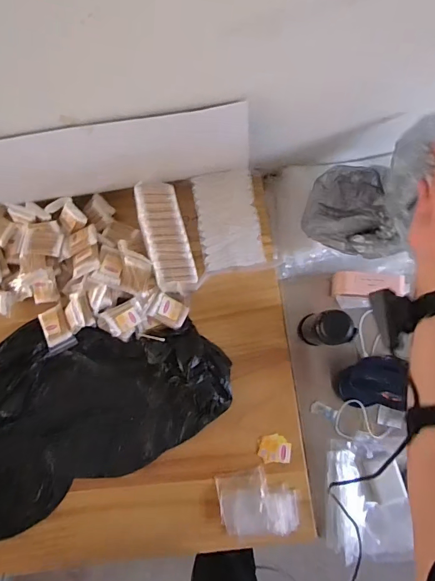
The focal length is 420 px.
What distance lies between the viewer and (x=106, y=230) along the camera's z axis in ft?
2.918

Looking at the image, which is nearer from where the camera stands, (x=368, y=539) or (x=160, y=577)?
(x=368, y=539)

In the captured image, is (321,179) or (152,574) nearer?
(321,179)

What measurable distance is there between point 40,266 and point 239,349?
0.446m

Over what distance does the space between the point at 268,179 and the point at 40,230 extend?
0.503 metres

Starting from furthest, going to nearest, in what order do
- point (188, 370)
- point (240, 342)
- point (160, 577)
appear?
point (160, 577) > point (240, 342) > point (188, 370)

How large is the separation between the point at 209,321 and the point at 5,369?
44.2 cm

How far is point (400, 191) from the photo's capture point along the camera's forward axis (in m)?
0.634

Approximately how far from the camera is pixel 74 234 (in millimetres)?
868

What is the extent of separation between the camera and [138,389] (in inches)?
34.82

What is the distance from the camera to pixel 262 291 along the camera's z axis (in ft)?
2.933

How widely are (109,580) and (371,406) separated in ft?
3.493

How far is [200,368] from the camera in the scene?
31.52 inches

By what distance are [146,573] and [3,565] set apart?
60.8 centimetres

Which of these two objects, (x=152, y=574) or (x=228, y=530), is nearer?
(x=228, y=530)

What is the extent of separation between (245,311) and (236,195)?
0.245 metres

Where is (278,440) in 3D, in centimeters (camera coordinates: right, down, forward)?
(12.5, 30.4, 84.9)

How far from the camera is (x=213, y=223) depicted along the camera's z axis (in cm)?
82.8

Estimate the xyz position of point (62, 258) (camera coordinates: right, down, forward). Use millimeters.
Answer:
(-316, -65, 856)

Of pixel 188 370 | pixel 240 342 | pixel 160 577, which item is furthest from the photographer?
pixel 160 577

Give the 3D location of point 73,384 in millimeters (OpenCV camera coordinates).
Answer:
(-306, 199, 889)

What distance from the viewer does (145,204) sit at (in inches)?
31.64

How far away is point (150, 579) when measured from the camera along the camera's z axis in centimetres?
134.2
